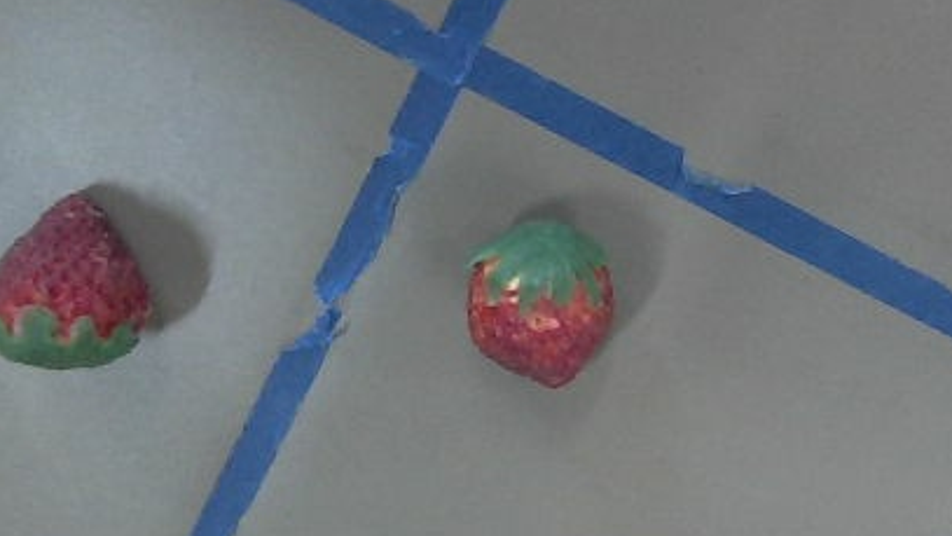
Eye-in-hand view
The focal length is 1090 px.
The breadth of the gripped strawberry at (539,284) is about 3.1 cm.
